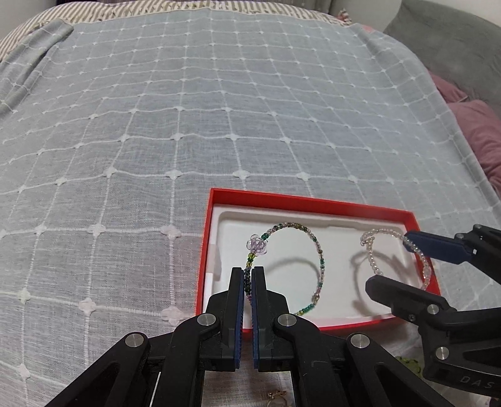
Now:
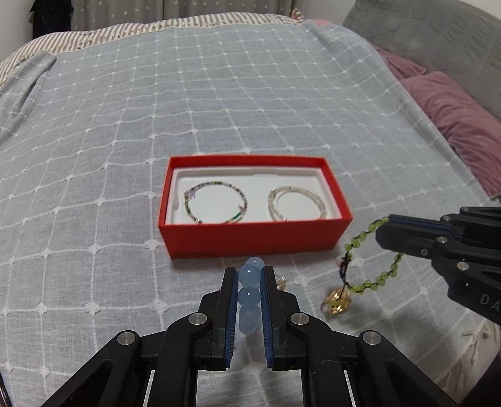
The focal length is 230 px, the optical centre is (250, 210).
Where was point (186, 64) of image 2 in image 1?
[220, 50]
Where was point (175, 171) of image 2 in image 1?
[217, 210]
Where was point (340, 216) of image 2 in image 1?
hidden
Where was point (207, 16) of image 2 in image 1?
[247, 3]
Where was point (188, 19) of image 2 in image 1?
[226, 3]
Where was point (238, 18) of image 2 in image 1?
[281, 9]
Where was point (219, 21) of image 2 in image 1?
[260, 9]
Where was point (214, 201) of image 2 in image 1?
[277, 270]
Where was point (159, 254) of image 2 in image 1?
hidden
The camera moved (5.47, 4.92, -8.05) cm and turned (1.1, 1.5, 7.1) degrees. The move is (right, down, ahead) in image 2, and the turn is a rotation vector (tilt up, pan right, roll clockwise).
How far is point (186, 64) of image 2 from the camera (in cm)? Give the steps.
Same point in image 1: (220, 50)
Lens distortion: too large to triangulate
Estimated depth ~ 57.7 cm
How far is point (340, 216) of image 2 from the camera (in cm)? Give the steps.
Same point in image 1: hidden, so can't triangulate
Estimated depth ~ 22.2 cm
